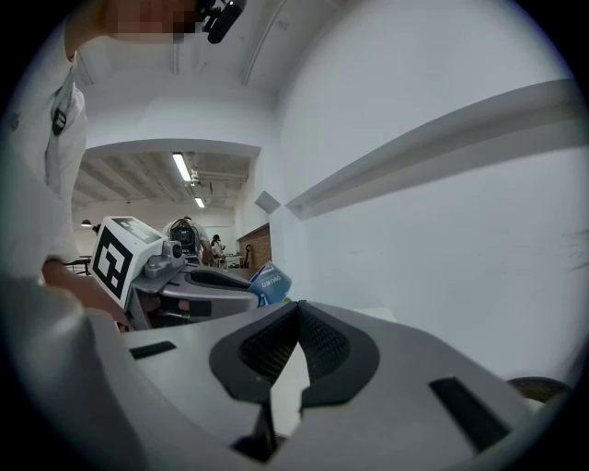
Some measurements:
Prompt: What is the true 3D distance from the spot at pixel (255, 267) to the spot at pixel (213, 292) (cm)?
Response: 337.0 centimeters

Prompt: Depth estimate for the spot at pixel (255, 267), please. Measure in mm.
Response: 3279 millimeters

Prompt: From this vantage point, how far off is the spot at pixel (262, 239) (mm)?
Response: 2662 millimeters

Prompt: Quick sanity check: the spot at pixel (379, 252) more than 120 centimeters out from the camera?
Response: no

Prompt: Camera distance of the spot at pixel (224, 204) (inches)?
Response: 198.0 inches

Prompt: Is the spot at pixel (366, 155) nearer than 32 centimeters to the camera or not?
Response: no

